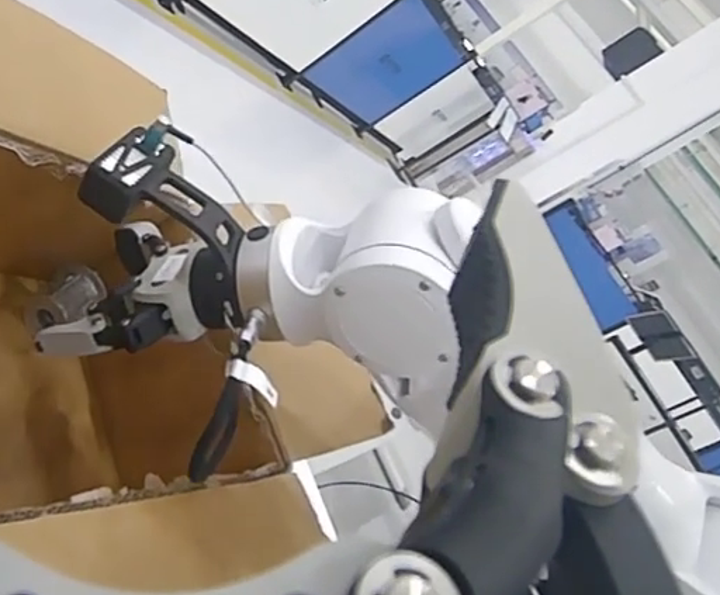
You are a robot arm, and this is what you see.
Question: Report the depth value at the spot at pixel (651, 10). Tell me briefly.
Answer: Along the camera's viewing axis, the spot at pixel (651, 10) is 6.188 metres out.

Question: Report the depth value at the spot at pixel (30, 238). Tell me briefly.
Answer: Along the camera's viewing axis, the spot at pixel (30, 238) is 0.512 metres out.

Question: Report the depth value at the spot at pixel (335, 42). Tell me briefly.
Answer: Along the camera's viewing axis, the spot at pixel (335, 42) is 4.105 metres out.

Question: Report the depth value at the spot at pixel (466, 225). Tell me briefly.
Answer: Along the camera's viewing axis, the spot at pixel (466, 225) is 0.378 metres out.

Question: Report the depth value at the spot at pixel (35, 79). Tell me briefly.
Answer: Along the camera's viewing axis, the spot at pixel (35, 79) is 0.434 metres out.

